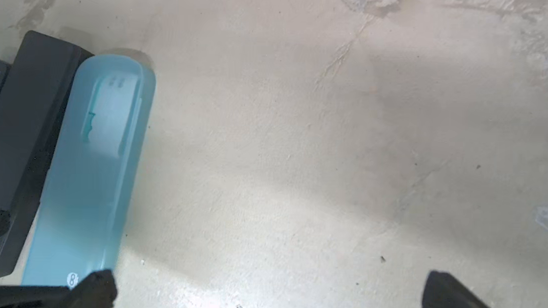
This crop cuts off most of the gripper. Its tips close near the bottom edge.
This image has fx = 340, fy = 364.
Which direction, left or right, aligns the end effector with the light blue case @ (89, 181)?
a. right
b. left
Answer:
b.
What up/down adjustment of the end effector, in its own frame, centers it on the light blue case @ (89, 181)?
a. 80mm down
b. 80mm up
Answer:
a.
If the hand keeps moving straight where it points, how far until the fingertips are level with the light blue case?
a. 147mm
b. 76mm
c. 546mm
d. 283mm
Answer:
a.
